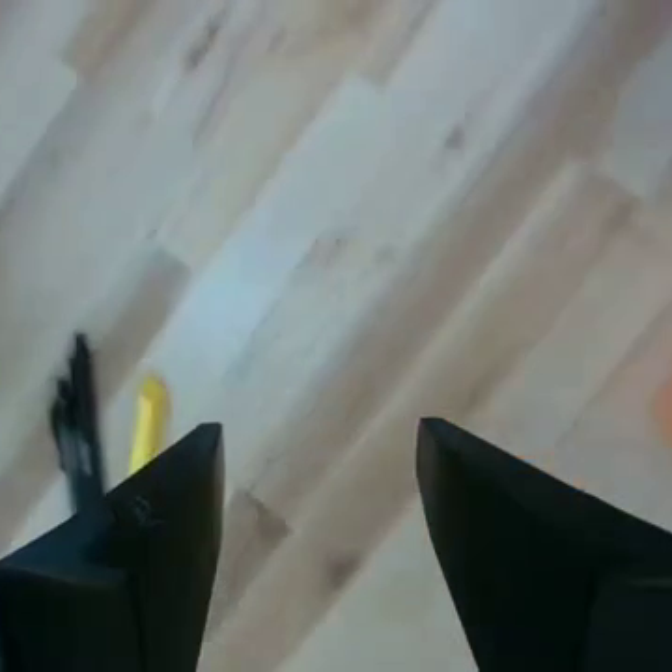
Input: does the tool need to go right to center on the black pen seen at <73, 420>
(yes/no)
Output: no
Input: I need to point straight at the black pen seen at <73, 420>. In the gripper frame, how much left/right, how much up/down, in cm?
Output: left: 12.4 cm and down: 11.3 cm
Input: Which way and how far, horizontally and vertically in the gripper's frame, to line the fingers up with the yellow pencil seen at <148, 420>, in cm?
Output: left: 7.7 cm and down: 10.9 cm
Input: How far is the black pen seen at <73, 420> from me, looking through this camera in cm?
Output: ~36.3 cm
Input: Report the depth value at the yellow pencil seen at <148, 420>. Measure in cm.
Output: ~35.4 cm
